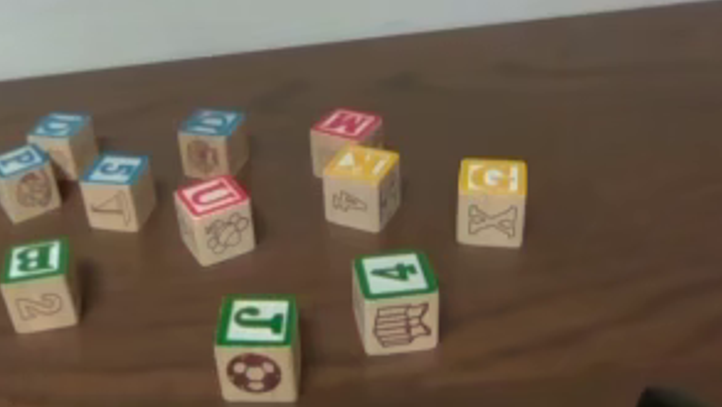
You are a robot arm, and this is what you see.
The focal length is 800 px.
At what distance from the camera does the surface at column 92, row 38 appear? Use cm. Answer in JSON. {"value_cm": 58.9}
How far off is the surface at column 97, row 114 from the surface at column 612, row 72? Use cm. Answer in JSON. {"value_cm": 34.4}
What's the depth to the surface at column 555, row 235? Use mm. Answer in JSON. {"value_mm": 409}
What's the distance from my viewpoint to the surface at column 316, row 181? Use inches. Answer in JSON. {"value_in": 17.9}
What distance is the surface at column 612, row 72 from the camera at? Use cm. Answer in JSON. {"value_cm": 55.4}
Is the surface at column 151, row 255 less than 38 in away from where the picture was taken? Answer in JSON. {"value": true}
